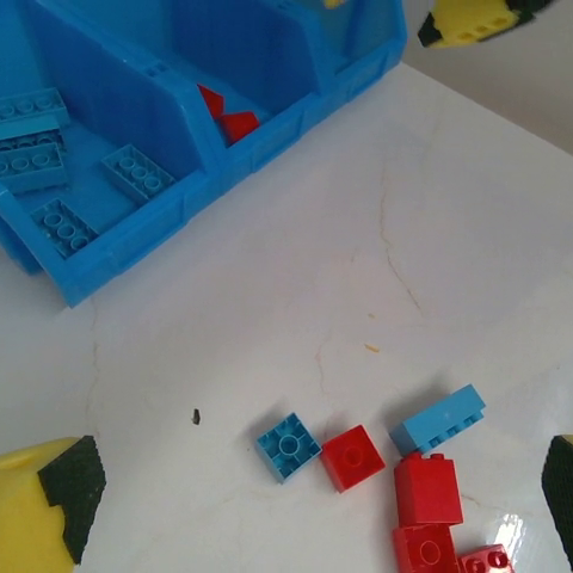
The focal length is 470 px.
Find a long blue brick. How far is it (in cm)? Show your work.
Pixel: (438, 418)
Endpoints: (397, 447), (481, 399)
Size in pixels = sqrt((481 - 397)**2 + (447 - 399)**2) = 97 px
Real size ~ 6.9 cm
Depth = focal length * real size / size in pixels = 470 * 6.9 / 97 = 33.4 cm
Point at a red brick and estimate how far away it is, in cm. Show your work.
Pixel: (353, 457)
Endpoints: (327, 471), (373, 445)
Size in pixels = sqrt((373 - 327)**2 + (471 - 445)**2) = 53 px
Real size ~ 3.6 cm
Depth = focal length * real size / size in pixels = 470 * 3.6 / 53 = 31.9 cm
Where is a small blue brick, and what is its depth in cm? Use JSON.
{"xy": [288, 447], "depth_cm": 31.4}
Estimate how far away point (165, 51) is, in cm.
53.0
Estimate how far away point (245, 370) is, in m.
0.351
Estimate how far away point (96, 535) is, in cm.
28.1
